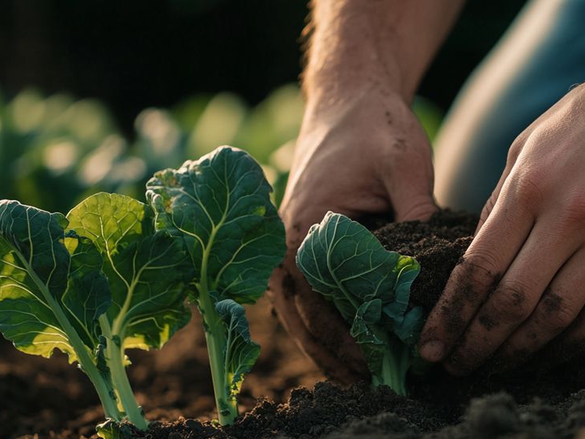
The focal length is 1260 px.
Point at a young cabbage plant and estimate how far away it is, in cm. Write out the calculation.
Position in the image: (221, 253)
Endpoints: (212, 152), (233, 420)
Span in the image = sqrt((233 - 212)^2 + (420 - 152)^2) = 269 px
Physical span: about 13.0 cm
Distance = focal length * physical span / span in the image = 1260 * 13.0 / 269 = 60.9 cm
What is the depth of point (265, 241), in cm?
61.7
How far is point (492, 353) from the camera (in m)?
0.632
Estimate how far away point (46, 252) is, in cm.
57.7
